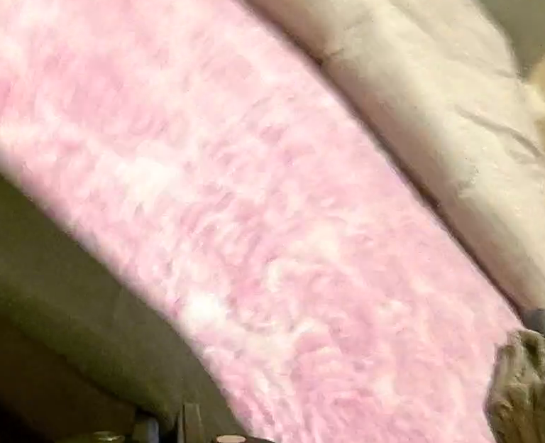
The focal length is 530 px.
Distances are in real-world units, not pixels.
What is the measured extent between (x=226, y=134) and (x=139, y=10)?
0.16m

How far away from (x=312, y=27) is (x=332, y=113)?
0.13 metres

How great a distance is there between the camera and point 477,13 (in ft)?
4.48

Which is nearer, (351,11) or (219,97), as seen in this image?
(219,97)

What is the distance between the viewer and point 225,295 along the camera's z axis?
367 millimetres

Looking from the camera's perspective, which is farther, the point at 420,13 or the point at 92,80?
the point at 420,13

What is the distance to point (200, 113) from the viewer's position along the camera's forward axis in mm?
467

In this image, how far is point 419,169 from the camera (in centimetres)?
80.4

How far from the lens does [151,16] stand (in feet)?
1.66

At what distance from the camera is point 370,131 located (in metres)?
0.79

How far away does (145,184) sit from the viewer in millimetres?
365

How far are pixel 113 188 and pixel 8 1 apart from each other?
0.19 m

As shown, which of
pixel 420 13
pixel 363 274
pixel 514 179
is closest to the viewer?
pixel 363 274

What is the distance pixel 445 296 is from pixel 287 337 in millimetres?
368

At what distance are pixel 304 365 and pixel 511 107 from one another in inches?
43.54

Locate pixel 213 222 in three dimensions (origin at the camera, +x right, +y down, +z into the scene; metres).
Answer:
(-0.044, 0.001, 0.399)

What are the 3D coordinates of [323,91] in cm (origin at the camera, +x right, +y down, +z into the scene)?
(7.4, -18.2, 72.9)

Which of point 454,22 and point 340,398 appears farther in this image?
point 454,22

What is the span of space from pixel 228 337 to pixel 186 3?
412 millimetres

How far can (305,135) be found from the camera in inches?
23.72

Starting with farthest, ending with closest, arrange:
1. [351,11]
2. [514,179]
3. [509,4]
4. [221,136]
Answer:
[509,4] → [514,179] → [351,11] → [221,136]

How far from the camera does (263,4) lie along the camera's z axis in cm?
72.5

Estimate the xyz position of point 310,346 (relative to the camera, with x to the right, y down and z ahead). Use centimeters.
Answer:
(3.1, 9.7, 41.2)
